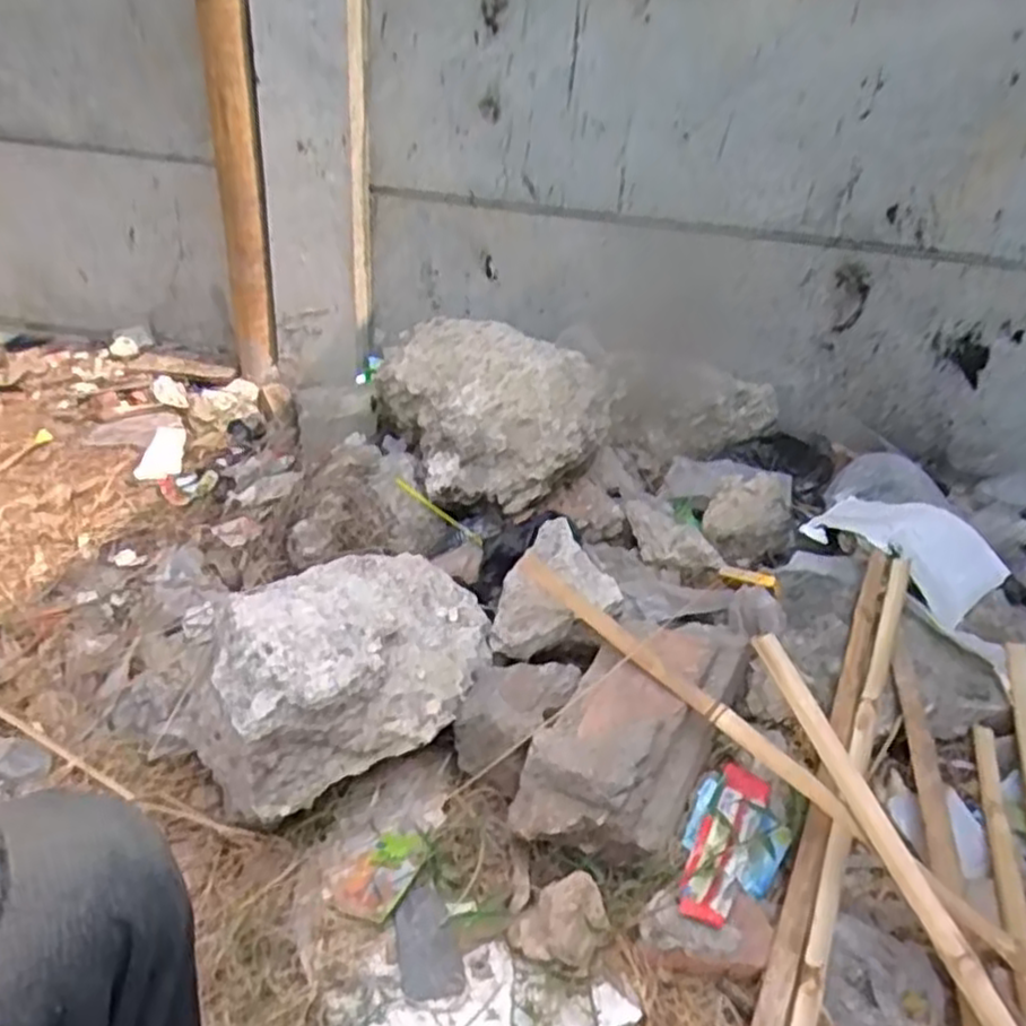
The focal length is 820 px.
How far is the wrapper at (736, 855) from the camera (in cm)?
89.3
